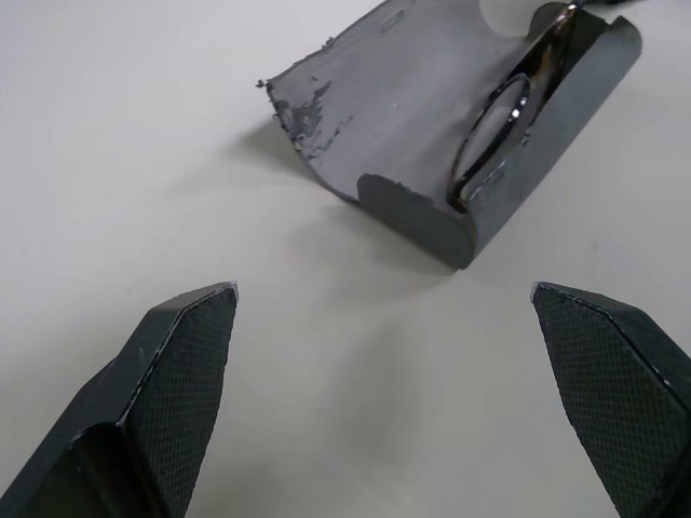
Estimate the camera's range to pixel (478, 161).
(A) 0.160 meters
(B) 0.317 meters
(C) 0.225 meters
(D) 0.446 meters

(A)

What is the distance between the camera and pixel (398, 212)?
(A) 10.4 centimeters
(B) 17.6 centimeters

(B)

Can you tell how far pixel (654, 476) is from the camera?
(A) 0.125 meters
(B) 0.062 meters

(B)

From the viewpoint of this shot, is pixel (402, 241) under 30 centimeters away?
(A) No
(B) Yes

(B)

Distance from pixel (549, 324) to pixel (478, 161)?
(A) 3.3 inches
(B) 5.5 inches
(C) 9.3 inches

(A)

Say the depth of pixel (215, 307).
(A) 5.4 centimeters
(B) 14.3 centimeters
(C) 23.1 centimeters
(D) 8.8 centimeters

(D)

